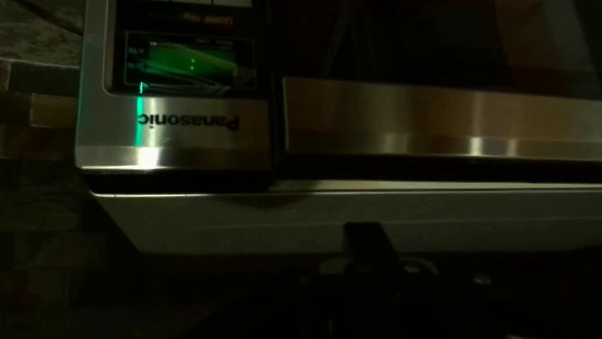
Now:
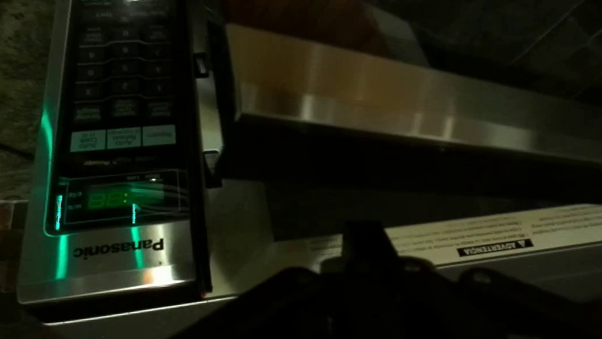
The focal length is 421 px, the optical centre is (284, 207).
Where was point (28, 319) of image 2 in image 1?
[31, 189]
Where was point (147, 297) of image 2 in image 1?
[212, 180]
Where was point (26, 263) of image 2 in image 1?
[83, 123]
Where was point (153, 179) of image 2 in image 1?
[225, 47]
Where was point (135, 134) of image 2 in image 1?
out of view
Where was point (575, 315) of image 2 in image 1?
on the gripper
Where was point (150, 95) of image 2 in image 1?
out of view
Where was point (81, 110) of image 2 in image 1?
out of view
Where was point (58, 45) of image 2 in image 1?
out of view
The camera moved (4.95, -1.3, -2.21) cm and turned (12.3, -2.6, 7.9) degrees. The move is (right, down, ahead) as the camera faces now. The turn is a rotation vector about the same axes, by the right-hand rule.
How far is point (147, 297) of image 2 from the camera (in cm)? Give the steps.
Same point in image 1: (212, 180)
Lens distortion: small
Without the rotation = (212, 180) rotated by (-12.3, 2.6, -7.9) degrees = (234, 279)
Parallax in x = 234 − 147 = 87 px
Pixels from centre = 234 − 284 = -50 px
Depth = (focal length × move right − pixels from centre × move ahead) ÷ parallax = (421 × 4.95 − (-50) × (-2.21)) ÷ 87 = (2083.95 − 110.5) ÷ 87 = 1973.45 ÷ 87 = 22.7 cm
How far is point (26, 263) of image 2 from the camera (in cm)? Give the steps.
Same point in image 1: (83, 123)
Lens distortion: small
Without the rotation = (83, 123) rotated by (-12.3, 2.6, -7.9) degrees = (105, 241)
Parallax in x = 105 − 26 = 79 px
Pixels from centre = 105 − 284 = -179 px
Depth = (focal length × move right − pixels from centre × move ahead) ÷ parallax = (421 × 4.95 − (-179) × (-2.21)) ÷ 79 = (2083.95 − 395.59) ÷ 79 = 1688.36 ÷ 79 = 21.4 cm
